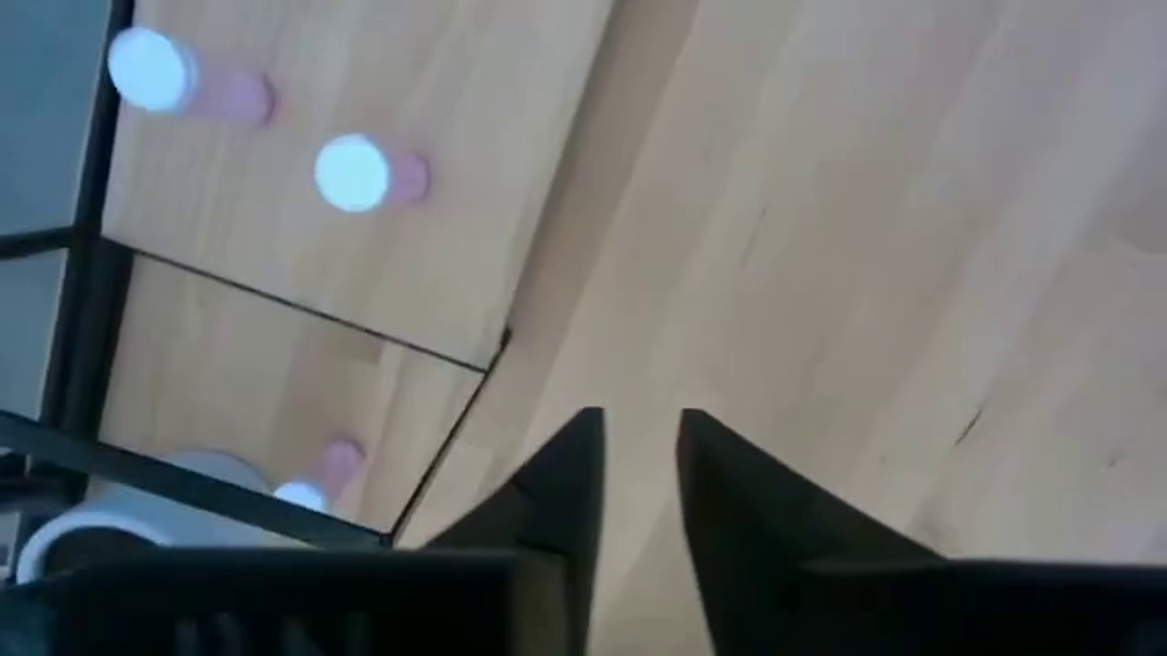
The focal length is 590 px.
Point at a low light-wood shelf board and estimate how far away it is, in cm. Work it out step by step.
Position in the image: (248, 379)
Endpoints: (117, 346), (437, 453)
Size in the image = √((437 − 117)² + (453 − 346)²) = 337 px
Physical size ≈ 19.6 cm
Distance from the camera = focal length × physical size / size in the image = 590 × 19.6 / 337 = 34.3 cm
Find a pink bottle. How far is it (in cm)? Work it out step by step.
Position in the image: (172, 81)
Endpoints: (177, 114), (201, 53)
Size in the image = √((201 − 177)² + (114 − 53)²) = 66 px
Physical size ≈ 2.4 cm
Distance from the camera = focal length × physical size / size in the image = 590 × 2.4 / 66 = 21.5 cm
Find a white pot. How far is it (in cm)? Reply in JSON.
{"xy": [123, 509], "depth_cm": 29.1}
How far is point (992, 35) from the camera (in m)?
0.290
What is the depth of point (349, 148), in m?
0.210
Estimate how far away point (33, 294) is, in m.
0.325
